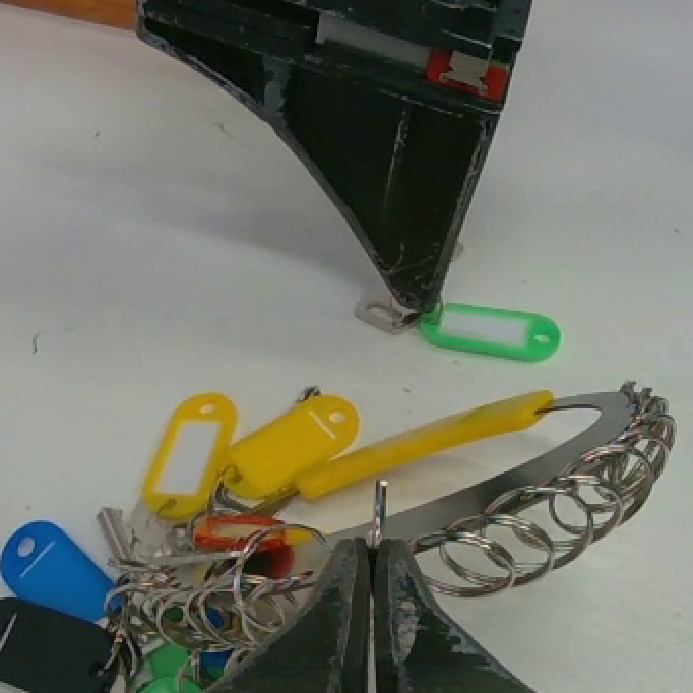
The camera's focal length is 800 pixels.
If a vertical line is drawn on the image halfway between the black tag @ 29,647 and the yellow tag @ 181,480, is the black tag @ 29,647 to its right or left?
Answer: Left.
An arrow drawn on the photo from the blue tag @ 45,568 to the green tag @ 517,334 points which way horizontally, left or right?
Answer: Right.
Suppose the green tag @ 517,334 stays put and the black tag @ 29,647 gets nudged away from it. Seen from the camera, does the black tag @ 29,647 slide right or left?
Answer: Left.
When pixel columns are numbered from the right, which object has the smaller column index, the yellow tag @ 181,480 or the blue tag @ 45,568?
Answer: The yellow tag.
